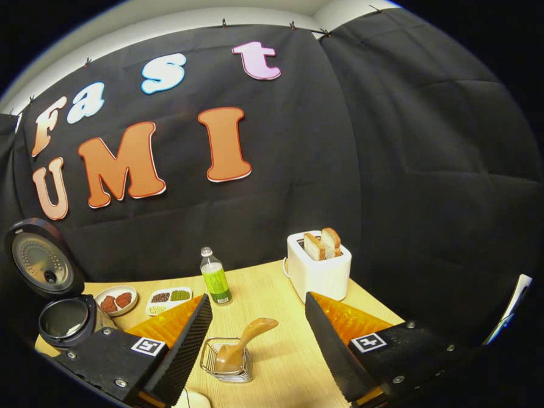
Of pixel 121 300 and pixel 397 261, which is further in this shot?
pixel 397 261

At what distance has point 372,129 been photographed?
0.672 metres

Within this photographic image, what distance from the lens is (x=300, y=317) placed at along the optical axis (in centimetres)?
40.8

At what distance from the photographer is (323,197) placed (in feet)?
2.541

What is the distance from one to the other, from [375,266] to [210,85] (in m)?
1.088

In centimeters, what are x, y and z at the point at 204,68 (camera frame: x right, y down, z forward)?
(-24.7, -61.1, 55.1)

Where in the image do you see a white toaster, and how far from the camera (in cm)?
[319,272], 39.6 cm

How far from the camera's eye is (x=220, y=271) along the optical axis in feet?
1.549

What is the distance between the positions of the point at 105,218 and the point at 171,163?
1.254 feet

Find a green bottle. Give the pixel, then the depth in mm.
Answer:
(215,285), 462 mm

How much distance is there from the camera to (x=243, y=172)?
2.230 ft

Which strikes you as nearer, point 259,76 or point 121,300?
point 121,300

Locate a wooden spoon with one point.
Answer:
(244,342)

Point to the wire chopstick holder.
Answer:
(227, 367)

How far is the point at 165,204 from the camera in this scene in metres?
0.620

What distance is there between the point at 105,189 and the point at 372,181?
1068mm

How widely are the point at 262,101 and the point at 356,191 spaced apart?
579mm

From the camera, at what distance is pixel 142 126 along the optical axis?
534 mm

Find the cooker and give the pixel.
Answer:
(67, 319)

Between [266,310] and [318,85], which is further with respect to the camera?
[318,85]

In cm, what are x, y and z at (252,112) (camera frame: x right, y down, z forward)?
(-6.5, -38.4, 64.6)

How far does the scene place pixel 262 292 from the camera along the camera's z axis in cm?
53.8
